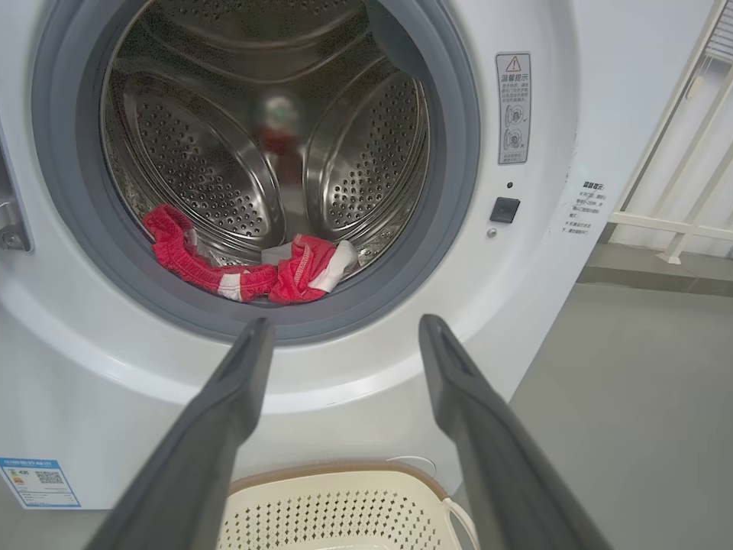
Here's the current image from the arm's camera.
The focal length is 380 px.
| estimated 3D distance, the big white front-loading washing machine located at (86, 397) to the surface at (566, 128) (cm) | 49 |
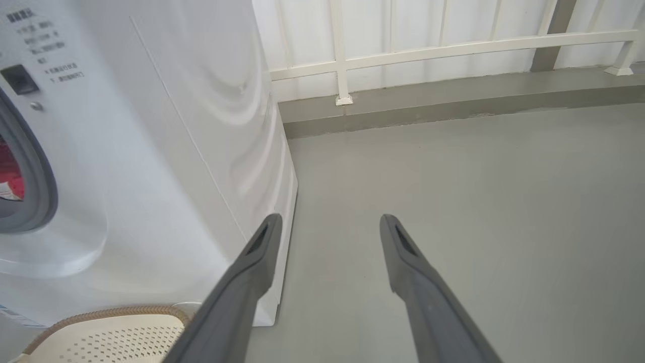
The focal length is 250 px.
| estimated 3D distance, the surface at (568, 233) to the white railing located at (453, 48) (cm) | 71 |
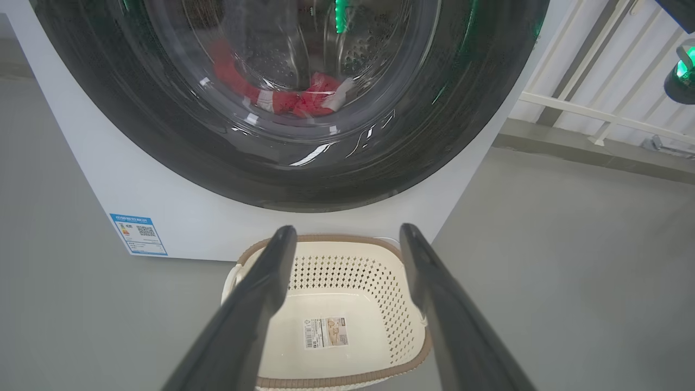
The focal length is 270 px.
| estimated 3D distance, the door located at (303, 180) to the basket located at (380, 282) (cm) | 28 |
